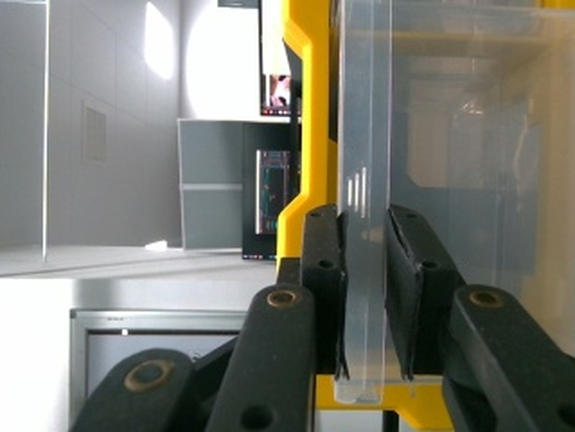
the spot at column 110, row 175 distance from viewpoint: 10.3 feet
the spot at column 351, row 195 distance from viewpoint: 0.3 feet
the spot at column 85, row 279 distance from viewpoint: 4.5 feet
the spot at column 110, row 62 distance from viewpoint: 10.5 feet
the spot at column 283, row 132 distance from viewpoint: 5.5 feet
